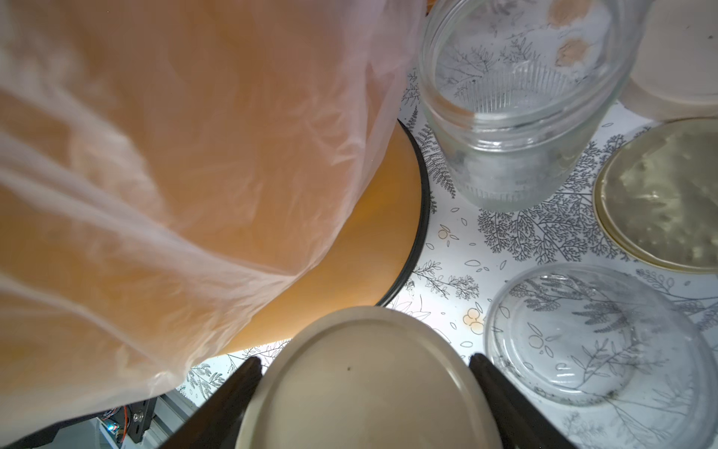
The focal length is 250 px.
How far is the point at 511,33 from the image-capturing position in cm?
21.8

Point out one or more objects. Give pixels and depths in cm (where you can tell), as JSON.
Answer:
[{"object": "loose lid", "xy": [661, 194]}, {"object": "cream lid", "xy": [365, 373]}, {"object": "empty jar", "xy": [516, 117], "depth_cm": 9.7}]

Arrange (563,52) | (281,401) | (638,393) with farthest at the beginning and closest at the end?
(563,52) > (638,393) > (281,401)

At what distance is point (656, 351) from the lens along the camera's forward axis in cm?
14.8

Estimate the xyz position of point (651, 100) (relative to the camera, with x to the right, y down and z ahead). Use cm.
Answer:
(19.0, -7.7, 16.4)

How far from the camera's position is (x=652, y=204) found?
0.152 m

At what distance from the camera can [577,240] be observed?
17.4cm

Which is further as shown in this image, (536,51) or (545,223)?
(536,51)

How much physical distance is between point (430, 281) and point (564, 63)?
19.0 centimetres

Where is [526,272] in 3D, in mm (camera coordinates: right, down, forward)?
(120, 31, 184)

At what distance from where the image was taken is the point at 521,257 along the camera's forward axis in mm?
187

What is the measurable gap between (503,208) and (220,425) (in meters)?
0.193

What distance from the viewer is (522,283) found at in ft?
0.604

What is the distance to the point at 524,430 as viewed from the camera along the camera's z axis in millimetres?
63

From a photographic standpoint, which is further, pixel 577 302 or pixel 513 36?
pixel 513 36

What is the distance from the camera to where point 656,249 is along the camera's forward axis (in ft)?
0.489

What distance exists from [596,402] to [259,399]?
0.659ft

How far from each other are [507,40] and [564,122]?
175mm
